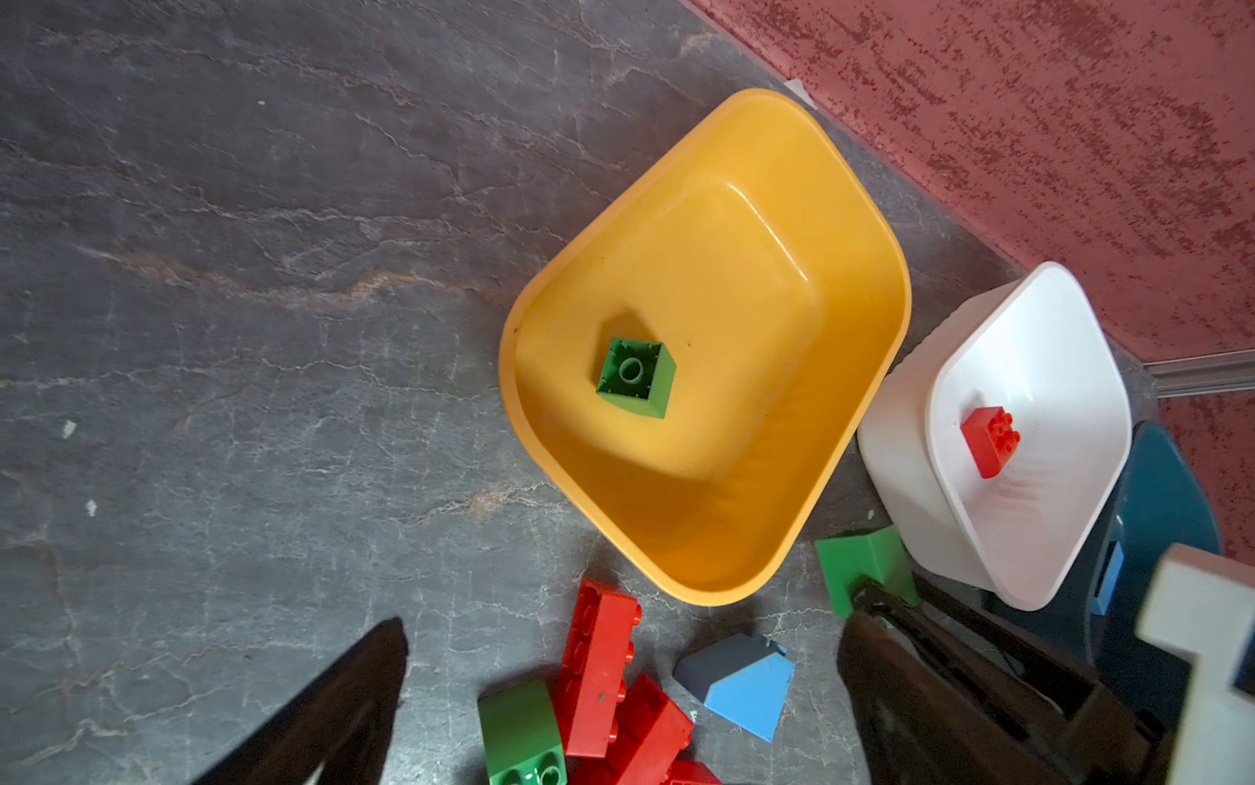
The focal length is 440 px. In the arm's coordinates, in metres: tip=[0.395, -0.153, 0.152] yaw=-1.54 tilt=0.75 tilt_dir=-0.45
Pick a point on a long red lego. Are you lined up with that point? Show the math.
Long red lego: pixel (590, 691)
Going straight down, the gripper lands at: (507, 549)
Gap right in the picture ≈ 0.034 m
Gap up in the picture ≈ -0.056 m
Picture right, in the arm's axes = (cos(yaw), sin(yaw)) = (cos(-1.54), sin(-1.54)) = (0.031, -1.000)
Picture up, in the arm's axes = (-sin(yaw), cos(yaw)) = (1.000, 0.031)
Move = gap right * picture right + gap up * picture up = 0.034 * (0.031, -1.000) + (-0.056) * (1.000, 0.031) = (-0.055, -0.036) m
Target = tip + move = (0.395, -0.153) + (-0.055, -0.036) = (0.340, -0.189) m
Distance to move = sqrt((-0.055)^2 + (-0.036)^2) = 0.066 m
Lined up (within 0.02 m)? 0.066 >= 0.02, so no
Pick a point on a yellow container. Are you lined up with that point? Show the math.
Yellow container: pixel (742, 260)
Going straight down, the gripper lands at: (507, 549)
Gap right in the picture ≈ 0.150 m
Gap up in the picture ≈ 0.168 m
Picture right, in the arm's axes = (cos(yaw), sin(yaw)) = (cos(-1.54), sin(-1.54)) = (0.031, -1.000)
Picture up, in the arm's axes = (-sin(yaw), cos(yaw)) = (1.000, 0.031)
Move = gap right * picture right + gap up * picture up = 0.150 * (0.031, -1.000) + 0.168 * (1.000, 0.031) = (0.173, -0.145) m
Target = tip + move = (0.395, -0.153) + (0.173, -0.145) = (0.568, -0.298) m
Distance to move = sqrt(0.173^2 + (-0.145)^2) = 0.226 m
Lined up (within 0.02 m)? 0.226 >= 0.02, so no
